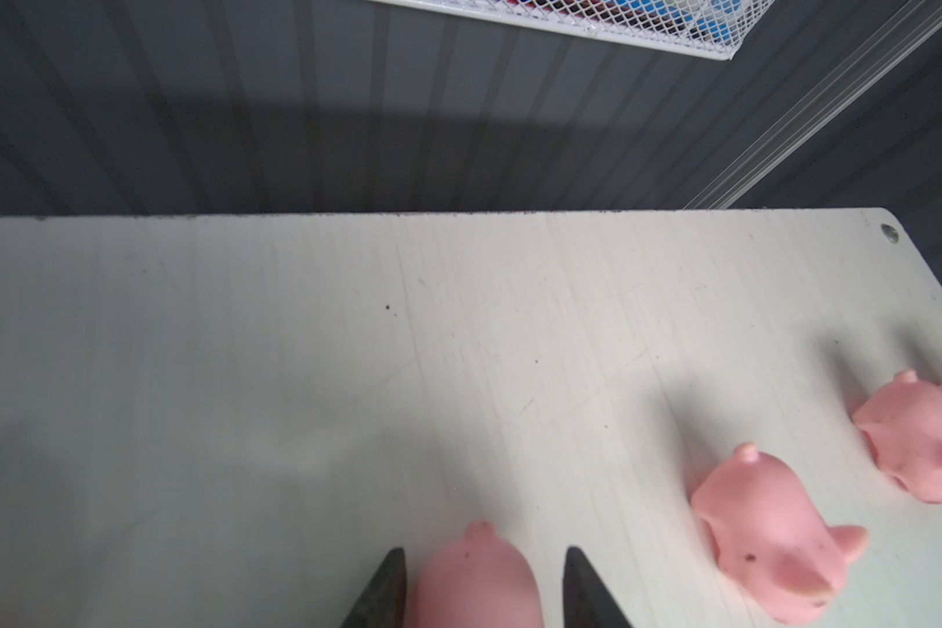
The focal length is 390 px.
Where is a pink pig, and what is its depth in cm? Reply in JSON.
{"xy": [782, 554], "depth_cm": 11.0}
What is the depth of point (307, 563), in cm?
9.4
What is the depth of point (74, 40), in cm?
25.9
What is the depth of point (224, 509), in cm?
9.3
